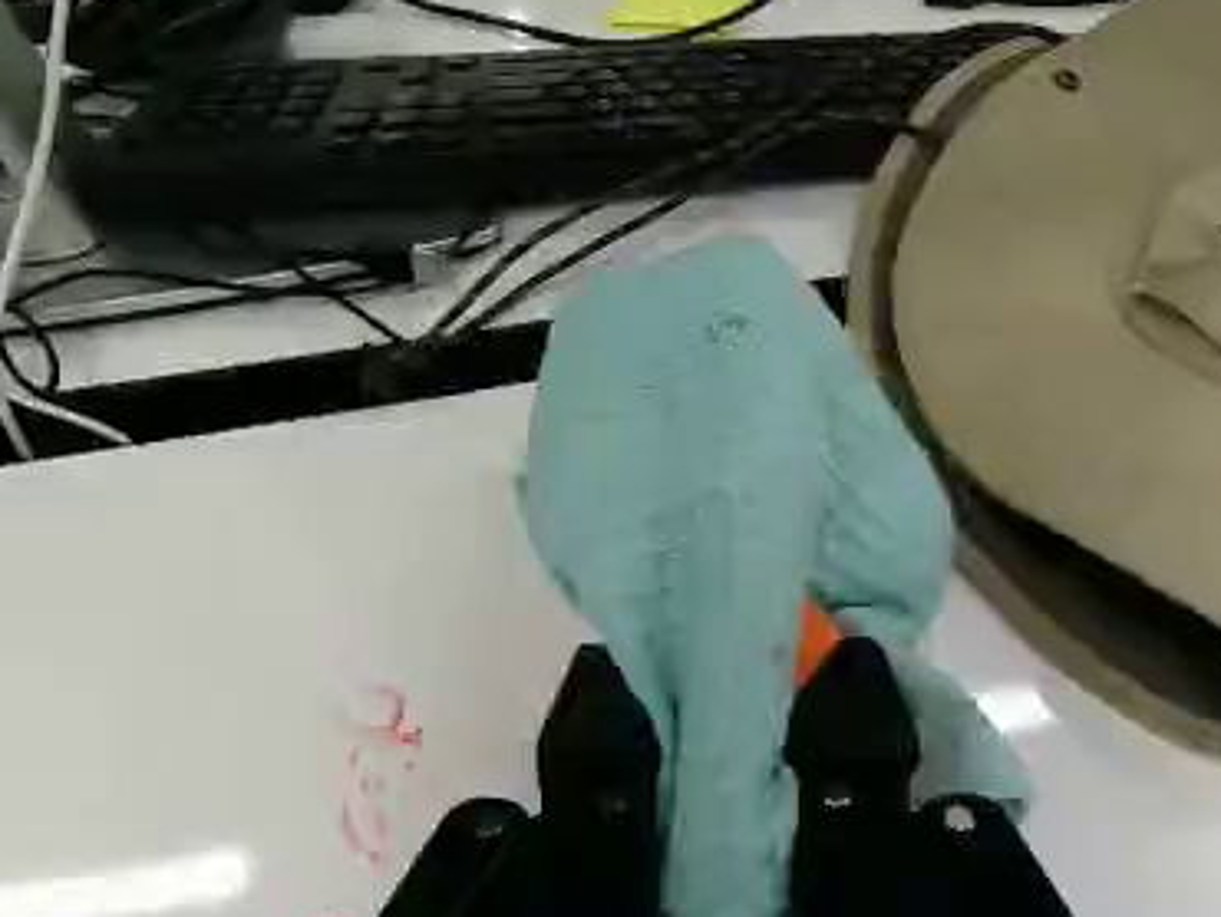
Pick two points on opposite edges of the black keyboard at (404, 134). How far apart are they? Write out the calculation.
Actual size ≈ 32.4 cm
Edges: (98, 150), (909, 108)
Size in pixels = √((909 − 98)² + (150 − 108)²) = 812 px
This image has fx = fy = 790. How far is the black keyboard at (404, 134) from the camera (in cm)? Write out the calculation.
Distance from the camera = focal length × actual size / size in pixels = 790 × 32.4 / 812 = 31.5 cm
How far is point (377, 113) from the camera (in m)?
0.326
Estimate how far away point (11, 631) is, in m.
0.211
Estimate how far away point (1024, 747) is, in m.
0.194
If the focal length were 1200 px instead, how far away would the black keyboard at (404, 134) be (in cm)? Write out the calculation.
Distance from the camera = focal length × actual size / size in pixels = 1200 × 32.4 / 812 = 47.9 cm
